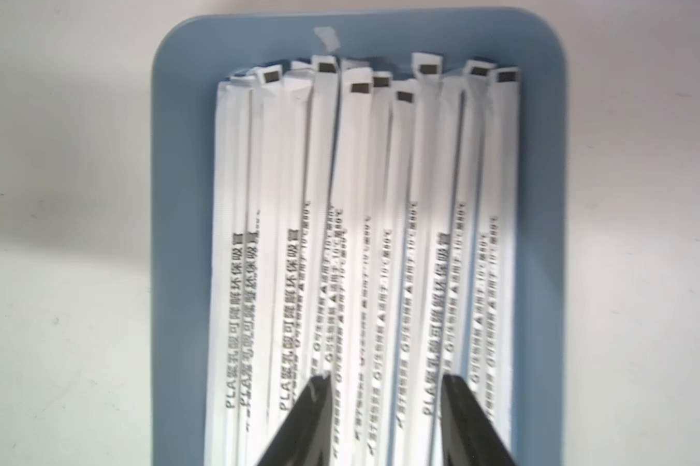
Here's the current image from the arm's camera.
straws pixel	(364, 190)
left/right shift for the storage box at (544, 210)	Right 8 cm.
